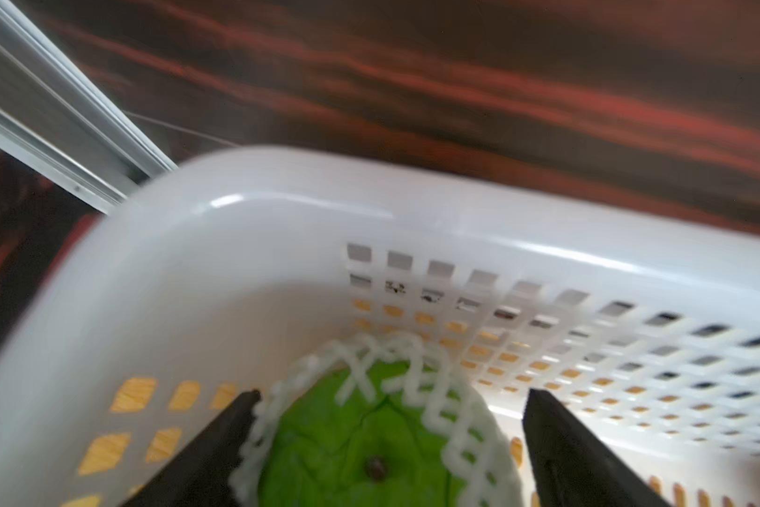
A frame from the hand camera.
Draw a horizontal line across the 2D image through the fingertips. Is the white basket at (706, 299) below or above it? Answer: above
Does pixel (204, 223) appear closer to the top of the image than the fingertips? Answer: yes
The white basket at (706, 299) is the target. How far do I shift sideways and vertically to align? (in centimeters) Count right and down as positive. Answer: (+6.4, -4.7)
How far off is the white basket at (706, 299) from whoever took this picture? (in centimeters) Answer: 6.4
